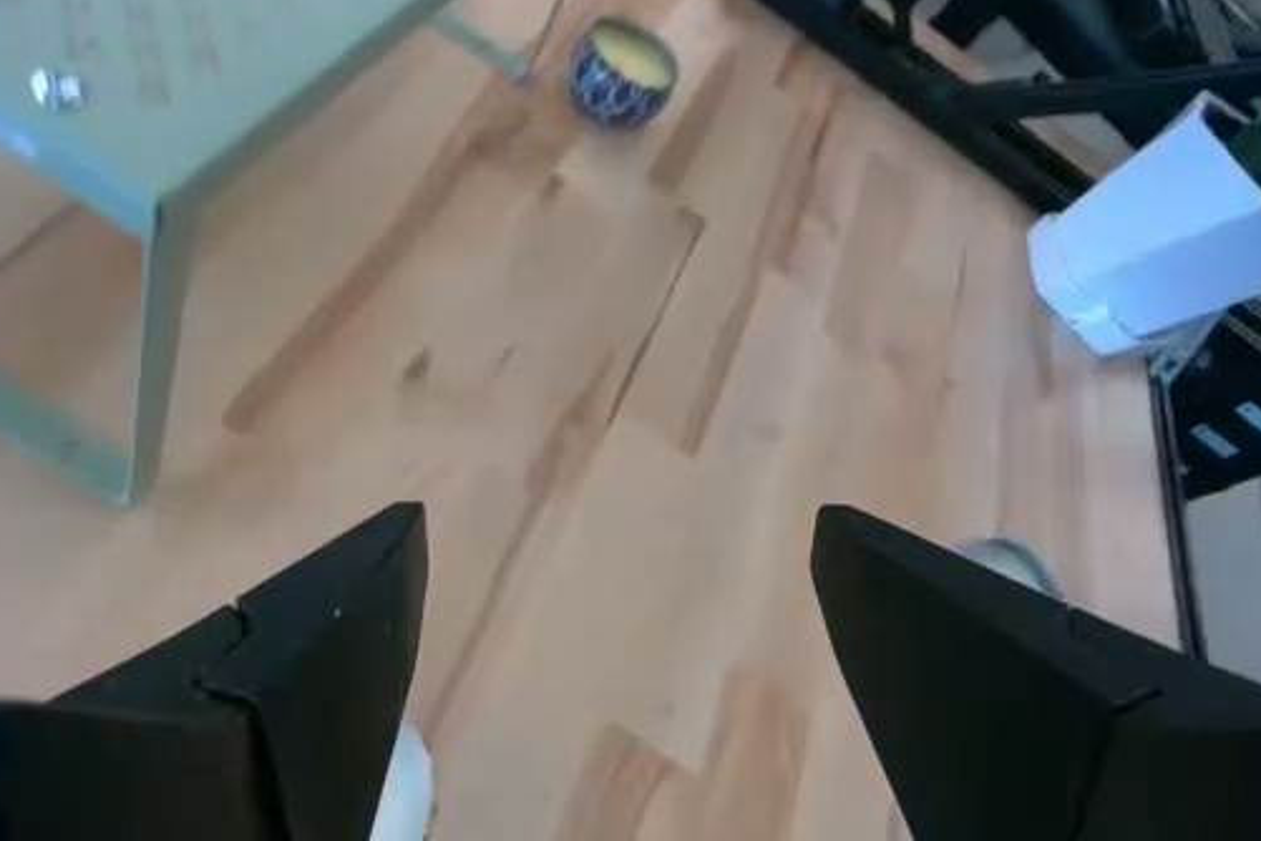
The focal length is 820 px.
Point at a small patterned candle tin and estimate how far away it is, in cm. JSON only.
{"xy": [625, 64], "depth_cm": 45.5}
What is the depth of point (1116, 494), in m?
0.52
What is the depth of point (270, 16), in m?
0.18
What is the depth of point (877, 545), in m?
0.09
